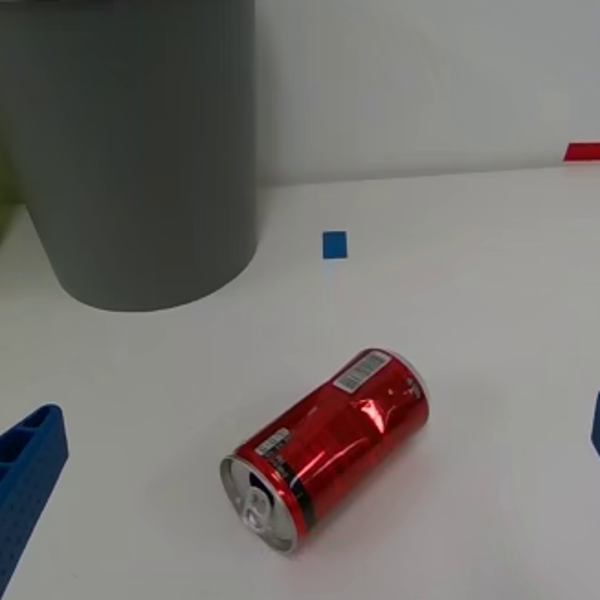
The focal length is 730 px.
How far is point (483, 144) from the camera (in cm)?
65.1
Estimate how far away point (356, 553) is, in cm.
34.2
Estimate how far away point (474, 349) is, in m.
0.459
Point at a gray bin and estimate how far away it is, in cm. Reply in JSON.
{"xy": [123, 101], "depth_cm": 41.2}
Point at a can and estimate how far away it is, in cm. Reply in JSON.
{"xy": [296, 472], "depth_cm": 32.5}
